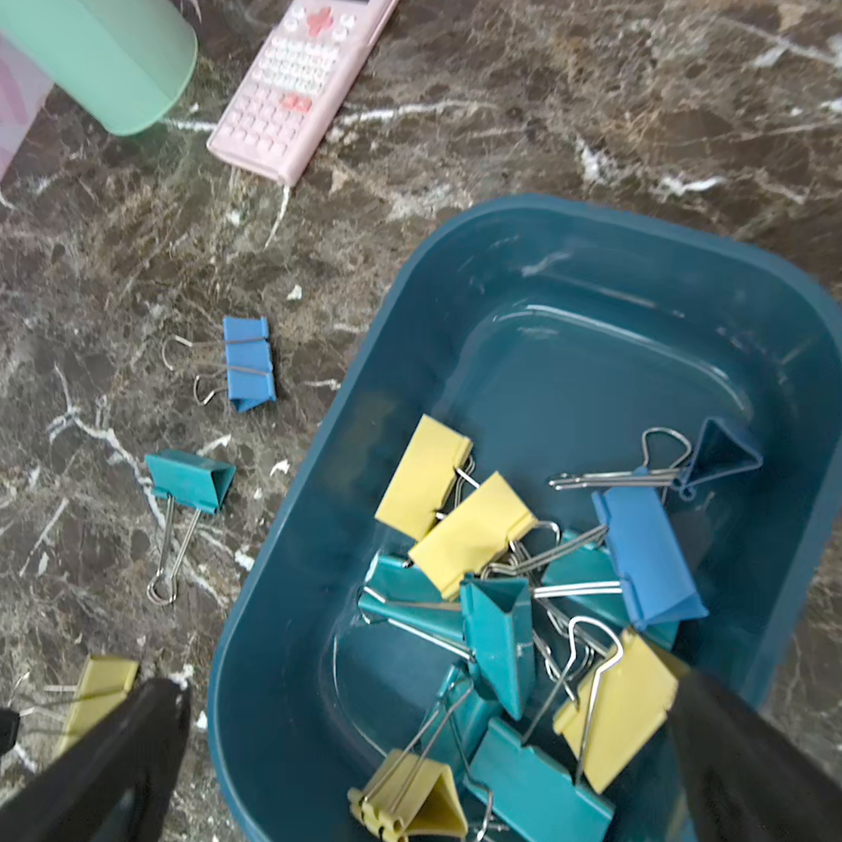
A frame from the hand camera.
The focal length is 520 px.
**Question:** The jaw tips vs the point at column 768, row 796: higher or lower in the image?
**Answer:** Higher

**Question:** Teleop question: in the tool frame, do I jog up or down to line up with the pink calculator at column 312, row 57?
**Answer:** up

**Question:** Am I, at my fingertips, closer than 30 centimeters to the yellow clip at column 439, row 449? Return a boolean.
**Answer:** True

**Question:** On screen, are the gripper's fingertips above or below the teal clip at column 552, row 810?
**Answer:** Above

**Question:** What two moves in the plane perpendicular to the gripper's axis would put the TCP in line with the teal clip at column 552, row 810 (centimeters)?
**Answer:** right 4.8, then down 11.9

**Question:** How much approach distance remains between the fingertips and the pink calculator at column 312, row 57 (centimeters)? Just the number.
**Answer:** 34.3

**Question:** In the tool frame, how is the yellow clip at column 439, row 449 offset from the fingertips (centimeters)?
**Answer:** right 0.7, then down 3.3, then forward 14.6

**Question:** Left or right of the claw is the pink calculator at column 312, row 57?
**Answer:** left

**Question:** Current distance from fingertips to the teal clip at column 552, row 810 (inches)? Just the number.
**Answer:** 5.4

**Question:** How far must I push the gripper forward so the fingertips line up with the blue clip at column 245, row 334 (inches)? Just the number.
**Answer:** 9.1

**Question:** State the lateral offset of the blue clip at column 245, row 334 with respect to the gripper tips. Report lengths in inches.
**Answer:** left 4.2

